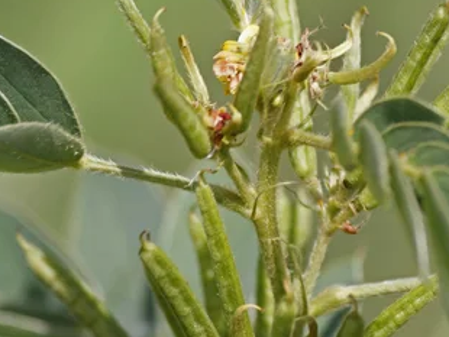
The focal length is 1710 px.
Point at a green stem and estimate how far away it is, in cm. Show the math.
Position in the image: (161, 180)
Opposite edges: (81, 159), (244, 203)
Size in the image = √((244 − 81)² + (203 − 159)²) = 169 px
True size ≈ 1.7 cm
Depth = focal length × true size / size in the image = 1710 × 1.7 / 169 = 17.2 cm
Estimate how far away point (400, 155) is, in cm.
15.5
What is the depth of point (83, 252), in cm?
24.2
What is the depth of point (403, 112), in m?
0.156
